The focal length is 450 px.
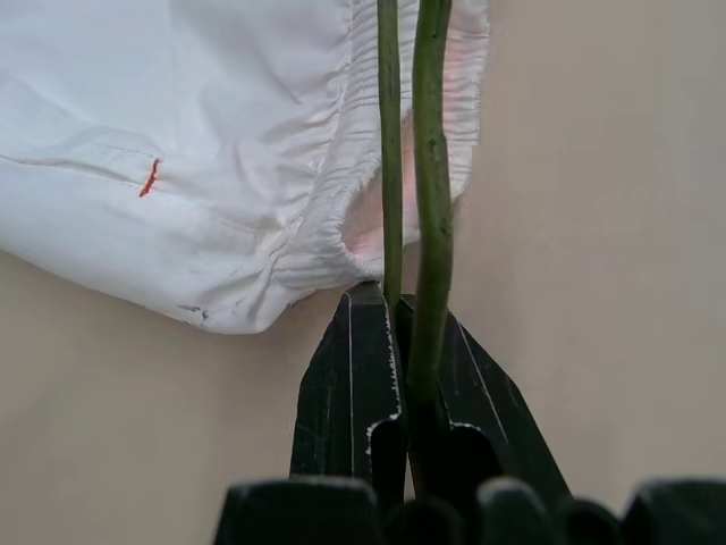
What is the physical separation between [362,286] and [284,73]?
0.253ft

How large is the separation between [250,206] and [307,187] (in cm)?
1.6

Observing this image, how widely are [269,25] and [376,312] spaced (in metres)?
0.104

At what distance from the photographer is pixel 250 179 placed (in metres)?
0.124

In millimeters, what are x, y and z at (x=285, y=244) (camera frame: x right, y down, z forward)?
(-18, -6, 115)

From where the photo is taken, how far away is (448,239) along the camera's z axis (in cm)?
6.1

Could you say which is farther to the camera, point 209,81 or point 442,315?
point 209,81

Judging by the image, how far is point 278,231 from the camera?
119 mm

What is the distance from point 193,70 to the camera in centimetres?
13.7

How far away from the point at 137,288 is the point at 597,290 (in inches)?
6.00

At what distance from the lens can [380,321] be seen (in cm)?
7.2

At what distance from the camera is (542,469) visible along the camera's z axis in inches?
2.20

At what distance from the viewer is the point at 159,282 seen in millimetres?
113

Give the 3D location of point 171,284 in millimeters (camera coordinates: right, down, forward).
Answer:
(-46, 4, 113)

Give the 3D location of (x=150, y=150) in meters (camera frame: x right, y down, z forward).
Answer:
(-0.059, -0.034, 0.129)

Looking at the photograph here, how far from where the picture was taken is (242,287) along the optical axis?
11.2cm

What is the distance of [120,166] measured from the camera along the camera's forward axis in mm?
125

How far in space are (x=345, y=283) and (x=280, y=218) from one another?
0.104ft

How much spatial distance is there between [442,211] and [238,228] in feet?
0.236

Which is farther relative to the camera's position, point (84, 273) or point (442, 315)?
point (84, 273)

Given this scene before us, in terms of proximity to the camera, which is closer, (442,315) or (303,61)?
(442,315)
